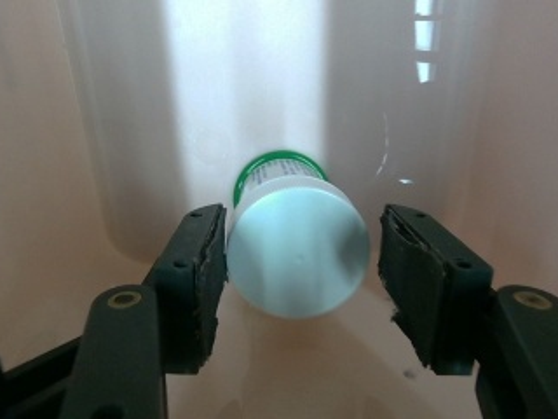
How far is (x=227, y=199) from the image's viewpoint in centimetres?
15.4

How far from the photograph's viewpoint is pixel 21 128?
0.138m

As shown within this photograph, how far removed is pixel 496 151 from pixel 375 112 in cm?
5.4

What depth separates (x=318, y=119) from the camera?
0.145 metres

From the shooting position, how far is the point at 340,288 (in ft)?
0.281

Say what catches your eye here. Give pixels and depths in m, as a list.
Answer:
- white-capped bottle [297, 254]: 0.082 m

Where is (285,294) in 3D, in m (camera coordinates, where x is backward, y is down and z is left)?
(-0.085, 0.019, -0.001)

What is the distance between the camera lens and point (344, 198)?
0.082 m

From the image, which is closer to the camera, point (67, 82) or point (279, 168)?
point (279, 168)

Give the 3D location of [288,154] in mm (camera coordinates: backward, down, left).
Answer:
(-148, -21, -4)

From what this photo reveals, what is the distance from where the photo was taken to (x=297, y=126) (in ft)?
0.479

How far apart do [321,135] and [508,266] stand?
0.109 metres

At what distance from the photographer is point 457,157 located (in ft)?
0.508

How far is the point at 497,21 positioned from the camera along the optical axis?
135 mm

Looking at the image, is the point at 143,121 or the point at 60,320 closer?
the point at 143,121

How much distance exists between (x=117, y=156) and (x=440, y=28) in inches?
5.03

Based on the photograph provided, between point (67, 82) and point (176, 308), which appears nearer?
point (176, 308)

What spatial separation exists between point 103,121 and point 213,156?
0.043 metres
